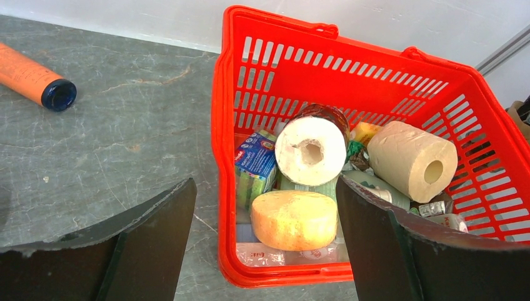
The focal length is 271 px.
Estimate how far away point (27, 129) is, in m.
0.417
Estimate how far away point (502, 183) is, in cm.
40.5
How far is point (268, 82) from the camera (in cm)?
47.4
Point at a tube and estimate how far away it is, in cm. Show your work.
Location: (34, 77)
Edges: (23, 96), (41, 64)
Span in the image = sqrt((41 - 23)^2 + (96 - 64)^2) = 37 px
Real span: about 5.5 cm
Distance from the camera = focal length * real span / span in the image = 271 * 5.5 / 37 = 40.3 cm
